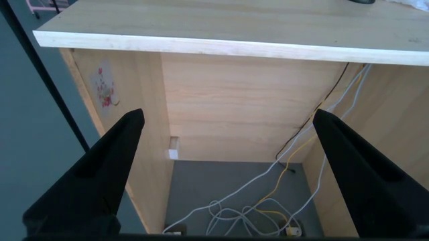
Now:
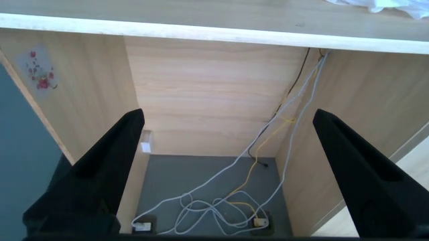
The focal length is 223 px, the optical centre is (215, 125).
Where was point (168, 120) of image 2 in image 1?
[197, 127]
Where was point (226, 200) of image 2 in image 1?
[255, 208]
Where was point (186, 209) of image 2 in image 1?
[215, 217]
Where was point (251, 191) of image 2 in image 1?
[281, 199]
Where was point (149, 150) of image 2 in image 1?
[176, 156]
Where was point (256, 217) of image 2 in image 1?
[289, 226]
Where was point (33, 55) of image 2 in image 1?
[100, 72]
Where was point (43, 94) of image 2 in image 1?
[106, 112]
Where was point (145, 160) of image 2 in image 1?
[170, 166]
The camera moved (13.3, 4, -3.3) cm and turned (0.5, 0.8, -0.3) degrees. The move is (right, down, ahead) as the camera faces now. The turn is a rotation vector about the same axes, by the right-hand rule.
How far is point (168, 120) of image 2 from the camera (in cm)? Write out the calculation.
Match in image 1: (197, 127)
Lens distortion: small
Without the rotation = (197, 127) rotated by (-0.5, -0.8, 0.3) degrees = (194, 129)
Shift in x = 194 - 168 = 26 px
Pixels from centre = 194 - 215 = -21 px
Depth = (focal length * move right - pixels from centre * move ahead) / shift = (223 * 13.3 - (-21) * (-3.3)) / 26 = (2965.9 - 69.3) / 26 = 2896.6 / 26 = 111.4 cm
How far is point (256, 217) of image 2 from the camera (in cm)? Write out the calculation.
Match in image 1: (289, 226)
Lens distortion: small
Without the rotation = (289, 226) rotated by (-0.5, -0.8, 0.3) degrees = (285, 228)
Shift in x = 285 - 256 = 29 px
Pixels from centre = 285 - 215 = 70 px
Depth = (focal length * move right - pixels from centre * move ahead) / shift = (223 * 13.3 - 70 * (-3.3)) / 29 = (2965.9 - (-231)) / 29 = 3196.9 / 29 = 110.2 cm
